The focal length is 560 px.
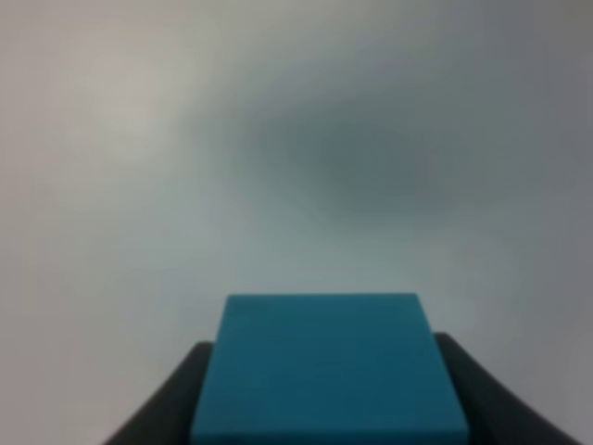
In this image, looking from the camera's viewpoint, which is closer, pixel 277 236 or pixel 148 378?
pixel 148 378

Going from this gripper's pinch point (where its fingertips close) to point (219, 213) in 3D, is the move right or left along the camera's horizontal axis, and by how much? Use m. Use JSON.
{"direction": "left", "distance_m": 0.032}

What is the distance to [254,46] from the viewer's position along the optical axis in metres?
0.184

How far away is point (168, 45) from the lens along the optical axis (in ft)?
0.602

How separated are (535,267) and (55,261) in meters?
0.182

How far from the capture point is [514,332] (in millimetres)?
226

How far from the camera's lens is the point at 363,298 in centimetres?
12.5

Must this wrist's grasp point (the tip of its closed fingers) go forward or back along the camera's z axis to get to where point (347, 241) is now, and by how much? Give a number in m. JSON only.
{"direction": "forward", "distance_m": 0.090}

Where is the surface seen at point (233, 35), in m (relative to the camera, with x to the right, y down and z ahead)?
(-0.020, -0.062, 0.183)

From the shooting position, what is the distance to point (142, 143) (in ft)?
0.639

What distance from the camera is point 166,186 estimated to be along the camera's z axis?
201 millimetres

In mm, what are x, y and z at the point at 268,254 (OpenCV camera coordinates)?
(-10, 11, 211)

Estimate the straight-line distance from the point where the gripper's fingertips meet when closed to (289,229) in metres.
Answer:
0.093

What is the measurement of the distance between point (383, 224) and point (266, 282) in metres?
0.050

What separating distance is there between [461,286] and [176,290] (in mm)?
111

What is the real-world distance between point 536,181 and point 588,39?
5.0 cm

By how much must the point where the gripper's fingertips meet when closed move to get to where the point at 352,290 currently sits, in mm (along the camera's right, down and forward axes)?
(18, -6, 98)

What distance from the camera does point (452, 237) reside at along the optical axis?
0.692ft

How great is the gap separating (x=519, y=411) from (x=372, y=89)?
0.395 feet

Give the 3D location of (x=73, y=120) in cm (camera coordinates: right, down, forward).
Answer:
(-7.5, -3.6, 19.1)

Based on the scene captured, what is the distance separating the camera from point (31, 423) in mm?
236

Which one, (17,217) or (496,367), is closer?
(496,367)

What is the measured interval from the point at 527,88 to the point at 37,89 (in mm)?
165

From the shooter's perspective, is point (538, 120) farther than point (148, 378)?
Yes

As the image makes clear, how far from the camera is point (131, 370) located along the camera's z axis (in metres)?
0.102
